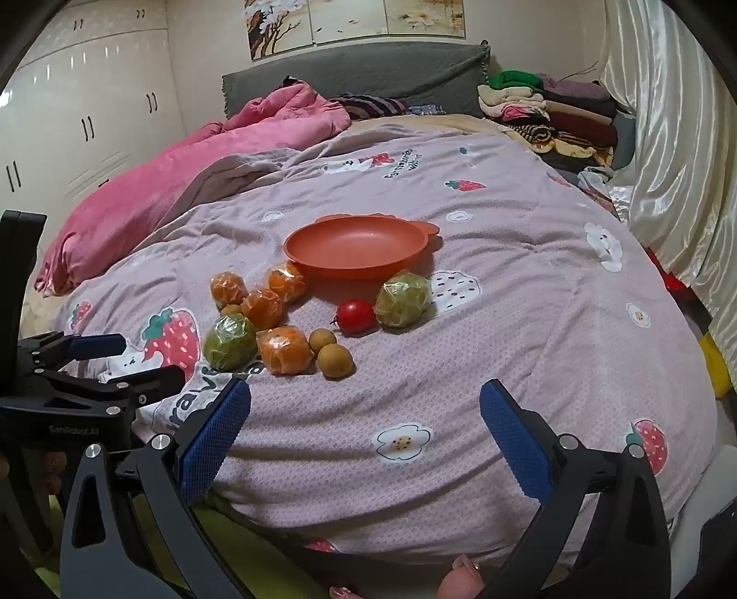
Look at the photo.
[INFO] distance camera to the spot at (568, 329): 20.6 centimeters
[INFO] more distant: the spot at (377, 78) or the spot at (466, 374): the spot at (377, 78)
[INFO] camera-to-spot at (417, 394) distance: 18.4 centimeters
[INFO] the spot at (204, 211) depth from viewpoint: 44.5 centimeters
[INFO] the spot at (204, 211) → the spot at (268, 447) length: 45.2 centimeters
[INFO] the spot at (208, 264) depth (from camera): 33.7 centimeters
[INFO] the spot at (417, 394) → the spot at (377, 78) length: 216.8 centimeters
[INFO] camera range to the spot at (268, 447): 16.9 centimeters
